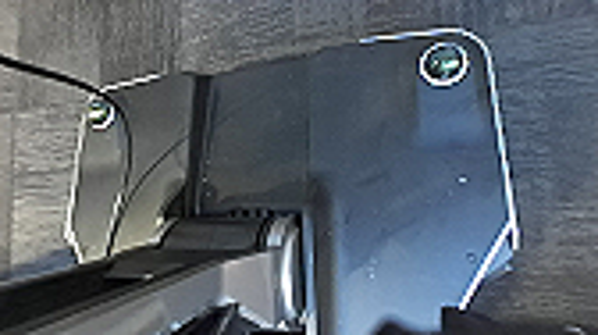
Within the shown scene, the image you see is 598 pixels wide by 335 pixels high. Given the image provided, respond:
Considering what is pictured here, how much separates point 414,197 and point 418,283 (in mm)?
98

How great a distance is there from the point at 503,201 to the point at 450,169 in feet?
0.212

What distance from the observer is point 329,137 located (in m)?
0.420

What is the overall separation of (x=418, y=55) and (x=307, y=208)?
0.243 m

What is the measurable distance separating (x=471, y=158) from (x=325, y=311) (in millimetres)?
252

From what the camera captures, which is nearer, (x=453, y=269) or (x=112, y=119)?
(x=453, y=269)

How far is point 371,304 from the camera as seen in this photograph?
0.366m

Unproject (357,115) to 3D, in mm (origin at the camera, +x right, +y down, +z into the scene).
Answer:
(90, -72, 413)

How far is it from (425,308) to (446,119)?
0.223 meters

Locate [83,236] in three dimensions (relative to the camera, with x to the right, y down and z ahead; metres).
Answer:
(-0.345, 0.111, 0.516)

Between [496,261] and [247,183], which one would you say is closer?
[496,261]

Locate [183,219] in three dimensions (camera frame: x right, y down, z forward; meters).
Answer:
(-0.138, 0.063, 0.399)

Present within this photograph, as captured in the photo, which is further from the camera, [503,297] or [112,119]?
[112,119]

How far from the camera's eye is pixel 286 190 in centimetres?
45.0

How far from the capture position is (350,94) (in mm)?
422

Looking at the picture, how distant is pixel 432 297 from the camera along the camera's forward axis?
0.348 m

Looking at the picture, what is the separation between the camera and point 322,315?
379 mm

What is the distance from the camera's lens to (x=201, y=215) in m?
0.478

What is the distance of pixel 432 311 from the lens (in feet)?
1.134

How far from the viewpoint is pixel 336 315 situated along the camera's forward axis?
0.375 m

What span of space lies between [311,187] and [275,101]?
0.542 feet
